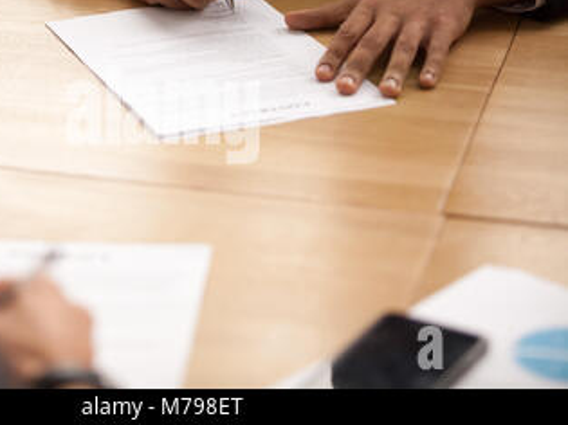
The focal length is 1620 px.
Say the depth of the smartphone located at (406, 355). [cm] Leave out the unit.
110.0
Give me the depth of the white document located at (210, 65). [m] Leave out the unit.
1.439
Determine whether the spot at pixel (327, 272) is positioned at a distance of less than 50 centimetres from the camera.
No.
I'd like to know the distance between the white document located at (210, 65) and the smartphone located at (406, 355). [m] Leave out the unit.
0.418
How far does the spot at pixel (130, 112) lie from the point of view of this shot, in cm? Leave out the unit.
135.9
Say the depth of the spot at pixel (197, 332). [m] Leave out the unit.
1.116
